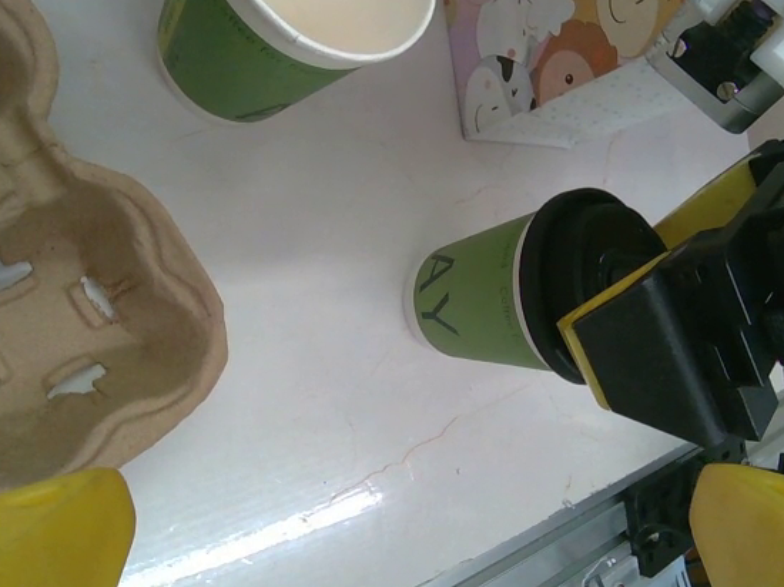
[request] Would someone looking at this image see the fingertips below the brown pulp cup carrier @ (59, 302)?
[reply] Yes.
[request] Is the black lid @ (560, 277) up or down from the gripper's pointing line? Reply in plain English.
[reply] In the tool frame, the vertical direction toward the black lid @ (560, 277) is down.
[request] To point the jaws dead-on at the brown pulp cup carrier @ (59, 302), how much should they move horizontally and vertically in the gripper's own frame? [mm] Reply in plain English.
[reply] The in-plane displacement from the gripper axis to the brown pulp cup carrier @ (59, 302) amounts to 138mm to the left and 29mm down.
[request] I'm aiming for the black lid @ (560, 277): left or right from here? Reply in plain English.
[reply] The black lid @ (560, 277) lies to the gripper's right.
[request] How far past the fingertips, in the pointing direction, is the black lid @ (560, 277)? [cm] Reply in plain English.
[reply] The axial distance from the jaws to the black lid @ (560, 277) is 13.8cm.
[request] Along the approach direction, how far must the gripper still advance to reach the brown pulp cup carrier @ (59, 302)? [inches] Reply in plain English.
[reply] Along where the gripper points, the separation between its tips and the brown pulp cup carrier @ (59, 302) is 4.9in.
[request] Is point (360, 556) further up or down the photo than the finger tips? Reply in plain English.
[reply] In the photo, point (360, 556) appears further down.
